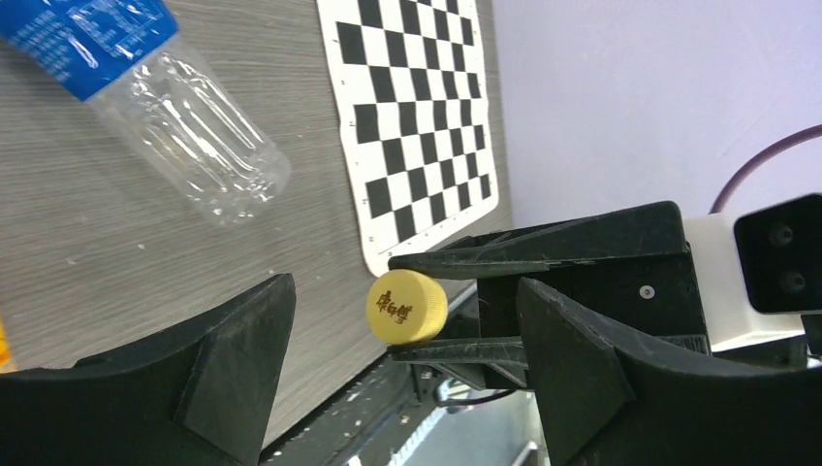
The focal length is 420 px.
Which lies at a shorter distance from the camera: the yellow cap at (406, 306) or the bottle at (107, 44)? yellow cap
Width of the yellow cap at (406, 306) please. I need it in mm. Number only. 31
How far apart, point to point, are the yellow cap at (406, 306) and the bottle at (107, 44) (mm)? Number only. 174
